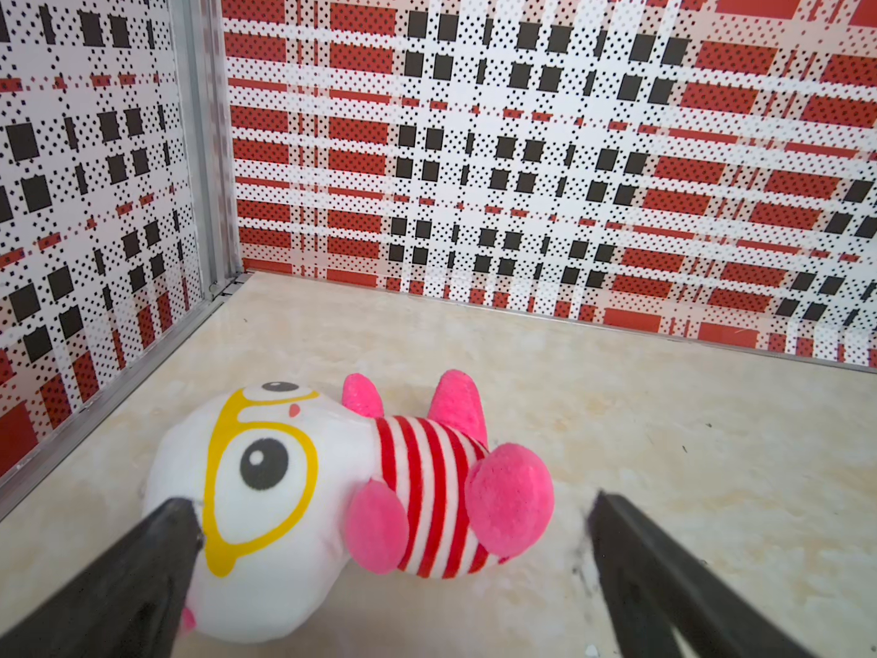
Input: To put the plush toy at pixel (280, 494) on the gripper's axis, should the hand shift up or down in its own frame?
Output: down
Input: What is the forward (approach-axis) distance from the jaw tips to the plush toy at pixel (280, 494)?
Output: about 0.057 m
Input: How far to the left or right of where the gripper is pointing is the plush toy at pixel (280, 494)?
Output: left by 0.047 m
